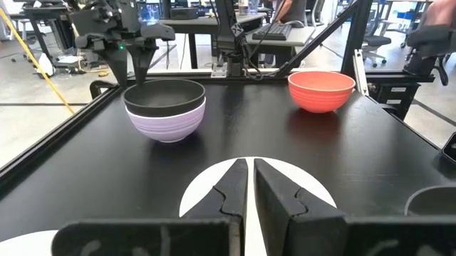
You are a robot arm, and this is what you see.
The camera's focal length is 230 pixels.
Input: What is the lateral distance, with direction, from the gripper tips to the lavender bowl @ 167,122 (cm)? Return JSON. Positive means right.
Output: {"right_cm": -11.9}
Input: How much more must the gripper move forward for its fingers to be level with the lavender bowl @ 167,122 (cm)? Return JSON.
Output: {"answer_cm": 28.4}
